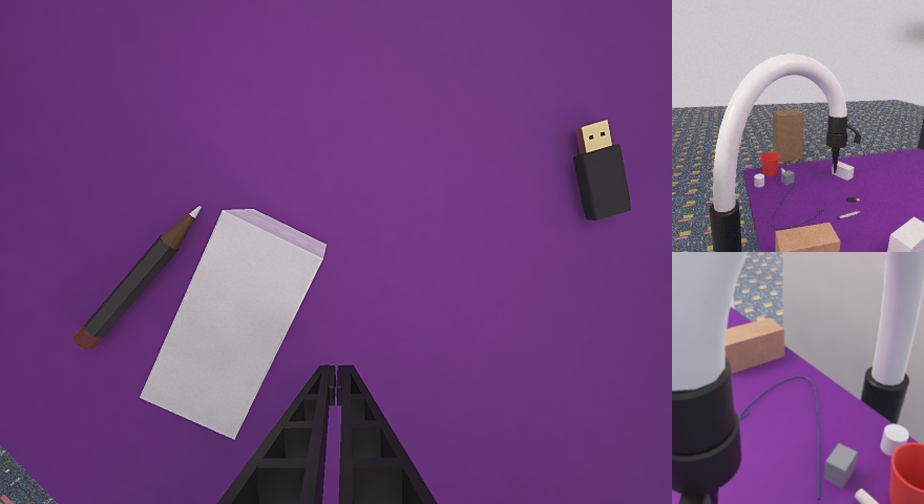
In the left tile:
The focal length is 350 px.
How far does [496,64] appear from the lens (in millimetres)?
159

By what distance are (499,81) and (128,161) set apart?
6.99 inches

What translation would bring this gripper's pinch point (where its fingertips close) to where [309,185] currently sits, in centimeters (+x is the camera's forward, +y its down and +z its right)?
(1.9, -8.4, -1.3)

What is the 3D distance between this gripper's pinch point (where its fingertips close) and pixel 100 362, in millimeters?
125

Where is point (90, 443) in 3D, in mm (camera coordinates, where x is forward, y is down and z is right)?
(185, 102, -131)

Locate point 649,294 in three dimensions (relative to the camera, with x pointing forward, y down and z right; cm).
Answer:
(17.4, 2.1, 15.6)

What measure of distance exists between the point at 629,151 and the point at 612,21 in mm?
59

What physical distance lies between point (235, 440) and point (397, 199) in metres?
0.151

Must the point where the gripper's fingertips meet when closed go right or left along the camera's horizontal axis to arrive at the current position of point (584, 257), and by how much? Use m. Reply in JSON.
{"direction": "right", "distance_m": 0.122}

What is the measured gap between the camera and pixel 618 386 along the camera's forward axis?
7.09 inches

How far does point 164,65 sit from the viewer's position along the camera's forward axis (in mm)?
160

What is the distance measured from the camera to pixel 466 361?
17.8cm

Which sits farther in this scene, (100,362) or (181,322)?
(100,362)

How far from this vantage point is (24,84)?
16.1 centimetres

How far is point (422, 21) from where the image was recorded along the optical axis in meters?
0.157

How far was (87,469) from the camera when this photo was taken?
18.7 centimetres

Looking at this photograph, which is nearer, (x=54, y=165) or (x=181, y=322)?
(x=181, y=322)

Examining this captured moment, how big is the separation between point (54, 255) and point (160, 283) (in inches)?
2.07

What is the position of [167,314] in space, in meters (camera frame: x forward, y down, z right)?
(0.175, 0.031, -0.085)

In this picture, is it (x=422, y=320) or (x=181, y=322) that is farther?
(x=422, y=320)

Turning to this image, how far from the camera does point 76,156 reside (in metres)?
0.165

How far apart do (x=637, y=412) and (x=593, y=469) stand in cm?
3.9

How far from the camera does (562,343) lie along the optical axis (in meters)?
0.177

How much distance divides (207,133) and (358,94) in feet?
0.240

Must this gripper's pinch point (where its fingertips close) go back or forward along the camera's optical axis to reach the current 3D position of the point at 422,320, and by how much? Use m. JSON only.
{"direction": "forward", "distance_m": 0.027}
